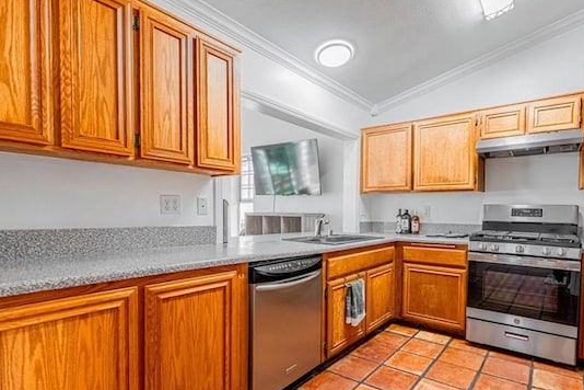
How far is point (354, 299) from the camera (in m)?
2.484
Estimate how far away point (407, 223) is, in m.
3.654
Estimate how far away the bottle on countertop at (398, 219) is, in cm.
369.9
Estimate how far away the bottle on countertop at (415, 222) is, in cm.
367.4
